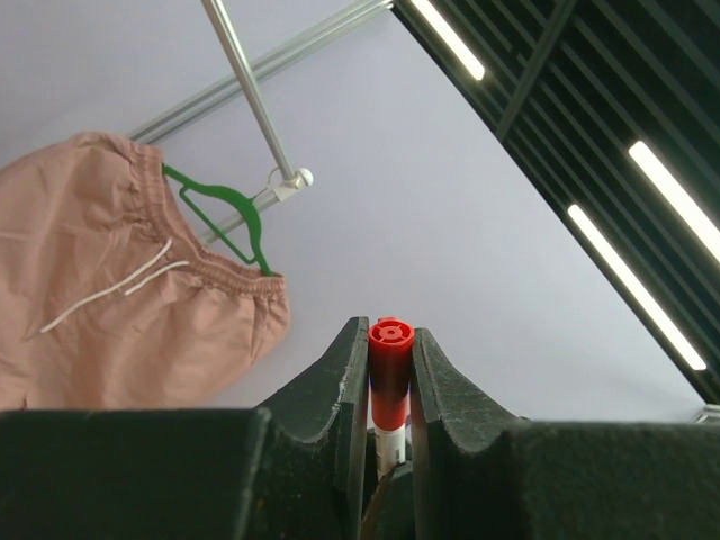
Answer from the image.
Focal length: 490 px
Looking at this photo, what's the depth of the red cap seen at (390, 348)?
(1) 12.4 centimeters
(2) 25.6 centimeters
(1)
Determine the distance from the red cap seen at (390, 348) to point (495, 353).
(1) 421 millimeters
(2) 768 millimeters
(2)
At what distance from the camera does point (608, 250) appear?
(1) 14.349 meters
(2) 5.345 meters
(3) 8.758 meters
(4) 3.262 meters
(4)
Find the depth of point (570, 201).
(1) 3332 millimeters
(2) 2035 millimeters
(1)
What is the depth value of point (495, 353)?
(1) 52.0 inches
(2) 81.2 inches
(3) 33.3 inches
(3)
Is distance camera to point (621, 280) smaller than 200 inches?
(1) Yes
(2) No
(1)
